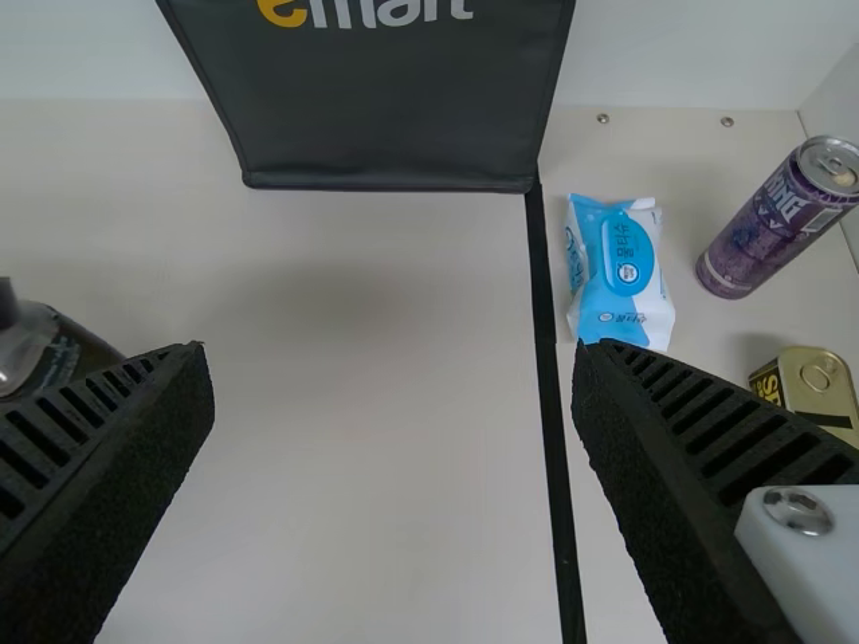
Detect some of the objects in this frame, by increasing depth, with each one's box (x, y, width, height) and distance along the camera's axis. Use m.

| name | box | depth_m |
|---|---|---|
| purple soda can | [695, 137, 164, 162] | 0.361 |
| gold Spam can | [749, 346, 110, 102] | 0.412 |
| black emart bag | [157, 0, 417, 192] | 0.436 |
| blue wet wipes pack | [565, 195, 110, 157] | 0.437 |

